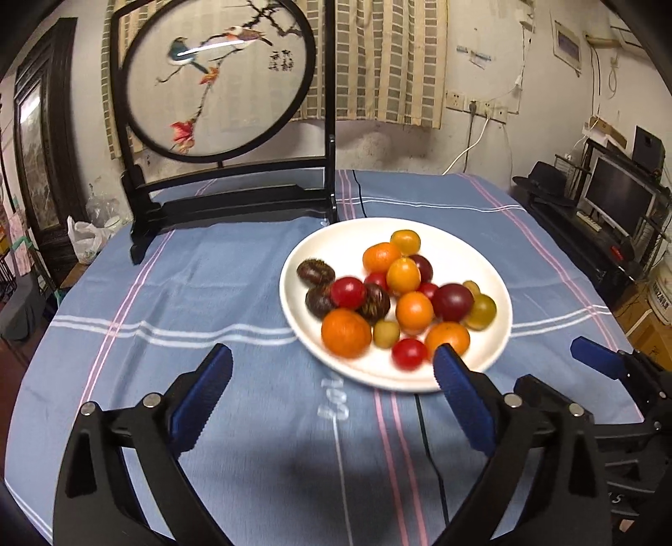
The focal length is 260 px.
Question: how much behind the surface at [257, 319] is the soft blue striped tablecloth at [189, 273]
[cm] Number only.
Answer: 6

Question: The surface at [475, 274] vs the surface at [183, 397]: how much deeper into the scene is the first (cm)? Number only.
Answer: 23

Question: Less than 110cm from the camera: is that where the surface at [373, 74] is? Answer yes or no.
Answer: yes

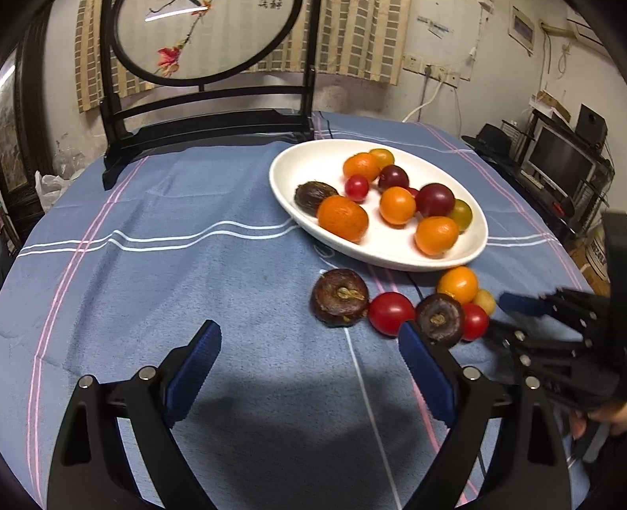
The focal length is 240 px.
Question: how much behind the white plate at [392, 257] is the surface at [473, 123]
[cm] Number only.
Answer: 84

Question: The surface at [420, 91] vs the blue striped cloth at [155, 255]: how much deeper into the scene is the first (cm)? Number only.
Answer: 71

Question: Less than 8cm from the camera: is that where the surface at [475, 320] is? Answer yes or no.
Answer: no

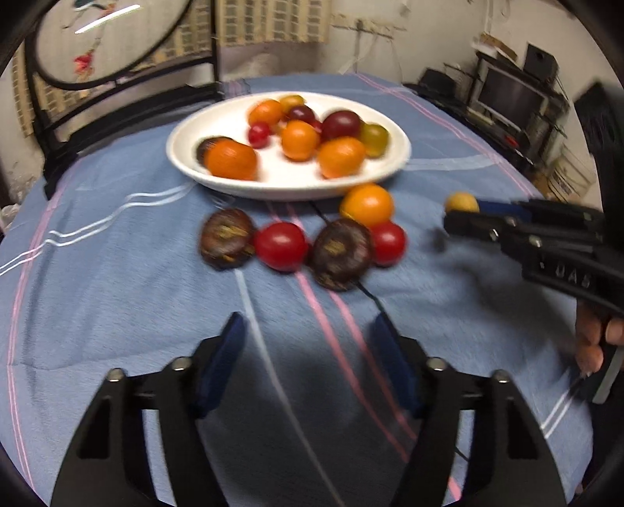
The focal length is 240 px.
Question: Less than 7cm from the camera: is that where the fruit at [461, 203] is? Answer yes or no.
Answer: no

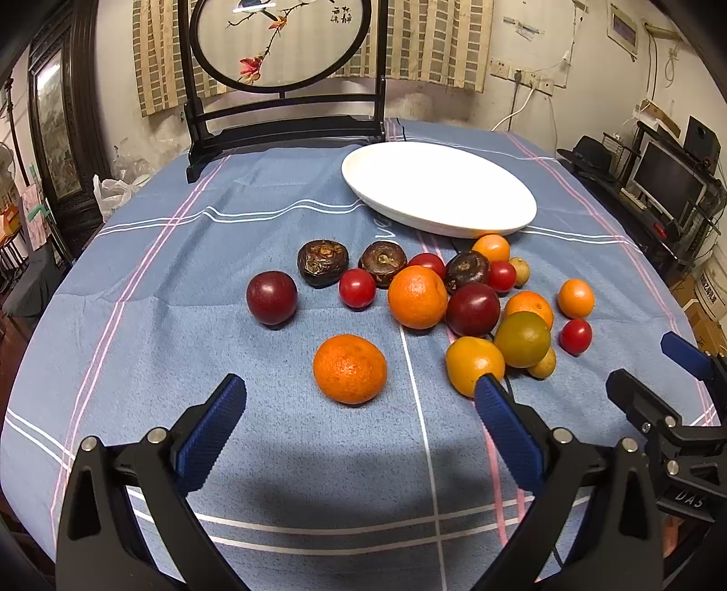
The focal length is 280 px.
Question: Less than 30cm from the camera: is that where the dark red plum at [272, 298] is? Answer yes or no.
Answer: yes

